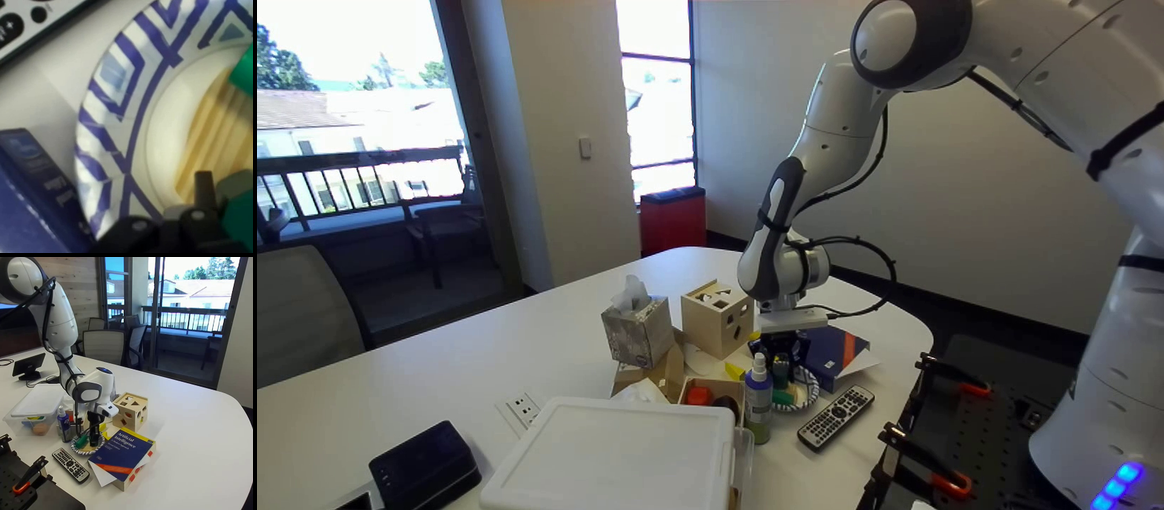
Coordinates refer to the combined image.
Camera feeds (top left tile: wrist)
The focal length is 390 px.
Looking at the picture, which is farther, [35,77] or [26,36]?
[35,77]

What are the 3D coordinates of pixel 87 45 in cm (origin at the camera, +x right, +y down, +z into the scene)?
(-1.8, -3.8, 19.5)

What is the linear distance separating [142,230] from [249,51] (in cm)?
8.4

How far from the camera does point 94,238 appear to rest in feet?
0.537

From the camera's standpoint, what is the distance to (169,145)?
0.607ft

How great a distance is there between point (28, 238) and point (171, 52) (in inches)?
3.77

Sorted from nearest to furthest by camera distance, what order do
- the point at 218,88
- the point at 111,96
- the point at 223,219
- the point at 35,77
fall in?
the point at 223,219 < the point at 111,96 < the point at 218,88 < the point at 35,77

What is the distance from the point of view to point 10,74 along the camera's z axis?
0.202 metres

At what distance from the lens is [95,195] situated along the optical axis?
0.513 feet

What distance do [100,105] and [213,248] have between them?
3.12 inches

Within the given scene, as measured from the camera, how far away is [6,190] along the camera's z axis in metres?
0.158

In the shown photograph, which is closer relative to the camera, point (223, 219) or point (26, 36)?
point (223, 219)

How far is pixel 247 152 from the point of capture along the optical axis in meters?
0.177

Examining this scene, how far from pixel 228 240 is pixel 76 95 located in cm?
11.8

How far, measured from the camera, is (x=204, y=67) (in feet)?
0.594

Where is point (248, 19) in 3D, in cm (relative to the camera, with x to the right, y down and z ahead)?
(5.1, -4.5, 16.2)

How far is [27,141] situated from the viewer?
18.5cm

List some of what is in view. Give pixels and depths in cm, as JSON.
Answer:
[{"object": "bowl", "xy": [111, 72], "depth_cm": 15.6}]
